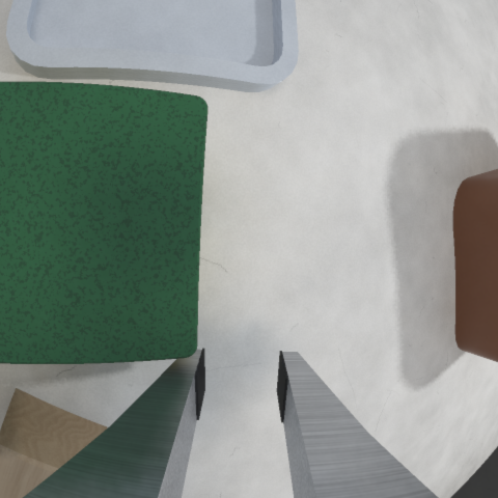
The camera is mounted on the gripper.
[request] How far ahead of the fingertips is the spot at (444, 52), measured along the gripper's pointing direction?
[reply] 11.5 centimeters.
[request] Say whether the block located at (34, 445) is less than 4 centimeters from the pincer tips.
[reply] No.
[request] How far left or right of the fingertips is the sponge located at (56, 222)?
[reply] 4.5 centimeters left.
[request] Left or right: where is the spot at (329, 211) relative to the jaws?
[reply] Right.
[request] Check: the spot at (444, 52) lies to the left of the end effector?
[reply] No.
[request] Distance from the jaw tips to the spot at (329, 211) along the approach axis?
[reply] 5.7 centimeters.
